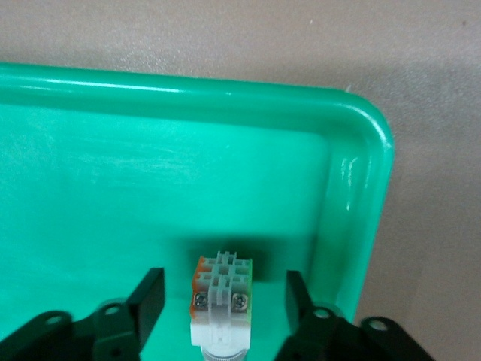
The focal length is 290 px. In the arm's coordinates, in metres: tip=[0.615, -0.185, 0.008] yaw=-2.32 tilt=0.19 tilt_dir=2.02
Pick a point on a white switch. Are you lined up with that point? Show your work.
White switch: pixel (222, 297)
Going straight down, the gripper lands at: (224, 293)
Gap right in the picture ≈ 0.003 m
Gap up in the picture ≈ 0.016 m
Picture right, in the arm's axes = (cos(yaw), sin(yaw)) = (cos(-2.32), sin(-2.32)) = (-0.681, -0.732)
Picture up, in the arm's axes = (-sin(yaw), cos(yaw)) = (0.732, -0.681)
Move = gap right × picture right + gap up × picture up = 0.003 × (-0.681, -0.732) + 0.016 × (0.732, -0.681) = (0.010, -0.013) m
Goal = tip + move = (0.615, -0.185) + (0.010, -0.013) = (0.625, -0.198) m
Distance to move = √(0.010² + (-0.013)²) = 0.016 m
Lined up (within 0.02 m)? 0.016 < 0.02, so yes
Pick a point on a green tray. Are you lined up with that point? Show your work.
Green tray: pixel (226, 98)
Going straight down, the gripper lands at: (224, 293)
Gap right in the picture ≈ 0.007 m
Gap up in the picture ≈ 0.105 m
Picture right, in the arm's axes = (cos(yaw), sin(yaw)) = (cos(-2.32), sin(-2.32)) = (-0.681, -0.732)
Picture up, in the arm's axes = (-sin(yaw), cos(yaw)) = (0.732, -0.681)
Move = gap right × picture right + gap up × picture up = 0.007 × (-0.681, -0.732) + 0.105 × (0.732, -0.681) = (0.072, -0.077) m
Goal = tip + move = (0.615, -0.185) + (0.072, -0.077) = (0.687, -0.262) m
Distance to move = √(0.072² + (-0.077)²) = 0.105 m
Lined up (within 0.02 m)? 0.105 ≥ 0.02, so no
